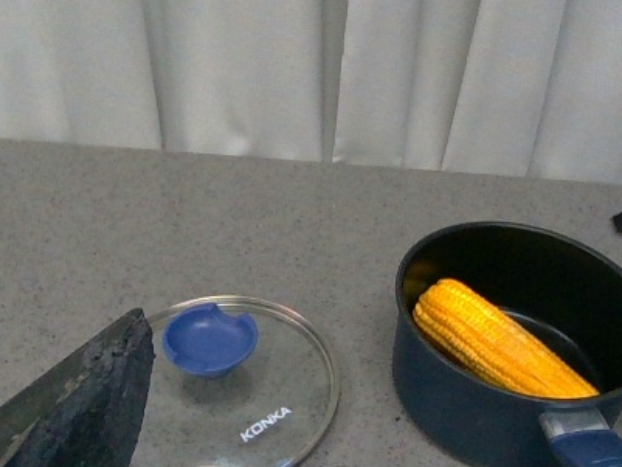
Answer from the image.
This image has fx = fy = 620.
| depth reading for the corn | 41.6 cm |
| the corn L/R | Right |
